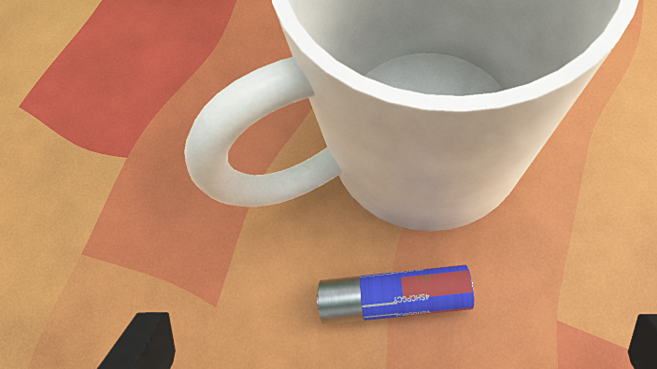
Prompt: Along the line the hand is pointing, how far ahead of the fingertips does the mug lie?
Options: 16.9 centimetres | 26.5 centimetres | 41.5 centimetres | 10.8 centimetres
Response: 10.8 centimetres

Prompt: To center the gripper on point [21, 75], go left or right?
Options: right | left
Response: left

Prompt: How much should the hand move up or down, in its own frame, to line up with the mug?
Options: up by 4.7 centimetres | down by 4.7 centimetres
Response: up by 4.7 centimetres

